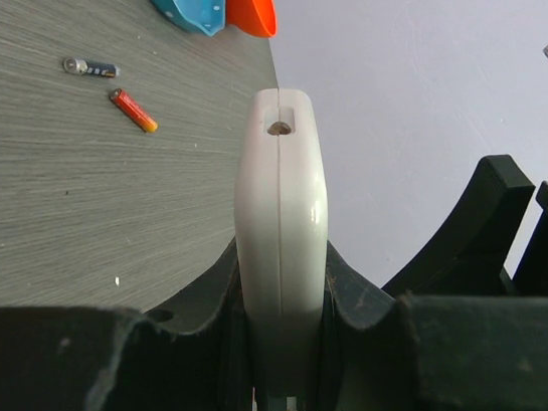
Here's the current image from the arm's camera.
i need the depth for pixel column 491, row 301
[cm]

3.3

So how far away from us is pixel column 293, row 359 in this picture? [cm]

8.5

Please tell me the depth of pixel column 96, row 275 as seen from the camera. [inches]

9.5

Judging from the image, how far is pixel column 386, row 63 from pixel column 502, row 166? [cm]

64.6

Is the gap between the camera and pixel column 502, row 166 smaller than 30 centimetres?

yes

